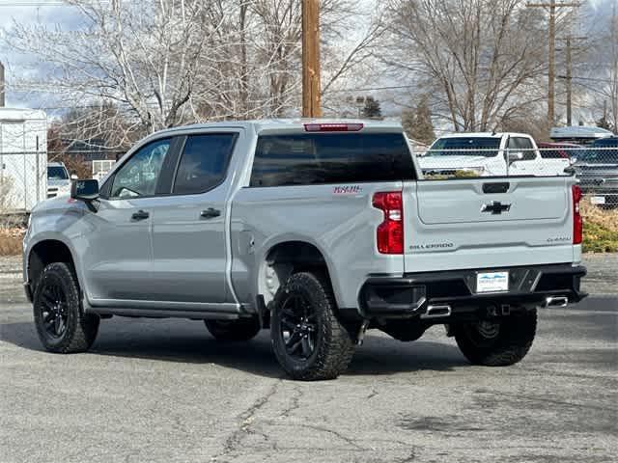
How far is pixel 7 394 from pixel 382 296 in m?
2.82

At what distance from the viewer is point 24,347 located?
11.7m

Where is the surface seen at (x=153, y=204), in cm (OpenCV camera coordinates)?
(-132, -23, 1040)

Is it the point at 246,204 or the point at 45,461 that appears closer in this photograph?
the point at 45,461

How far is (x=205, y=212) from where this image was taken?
9.89 metres

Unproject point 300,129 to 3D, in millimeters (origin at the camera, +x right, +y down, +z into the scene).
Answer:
(-67, -833, 10039)

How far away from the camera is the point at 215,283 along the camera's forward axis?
9.88 metres

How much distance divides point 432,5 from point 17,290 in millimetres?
30352

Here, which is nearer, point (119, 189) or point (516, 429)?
point (516, 429)

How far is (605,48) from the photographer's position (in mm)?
65125

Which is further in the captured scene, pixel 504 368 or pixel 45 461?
pixel 504 368

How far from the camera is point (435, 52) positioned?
46.3 metres

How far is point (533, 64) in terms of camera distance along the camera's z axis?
48.5 metres

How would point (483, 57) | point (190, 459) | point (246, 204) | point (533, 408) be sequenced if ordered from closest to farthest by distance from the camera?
point (190, 459) < point (533, 408) < point (246, 204) < point (483, 57)

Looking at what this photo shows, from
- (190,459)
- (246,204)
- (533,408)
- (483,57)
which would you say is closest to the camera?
(190,459)

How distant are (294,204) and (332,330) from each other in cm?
100

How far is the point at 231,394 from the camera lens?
8789 millimetres

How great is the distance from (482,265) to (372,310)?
91cm

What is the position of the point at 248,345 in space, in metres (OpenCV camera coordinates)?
(-0.58, 1.10, 11.80)

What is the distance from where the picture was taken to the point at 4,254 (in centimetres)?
2264

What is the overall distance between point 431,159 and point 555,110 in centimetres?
3057

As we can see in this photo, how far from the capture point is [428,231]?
28.3 feet

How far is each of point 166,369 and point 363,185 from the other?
8.42ft
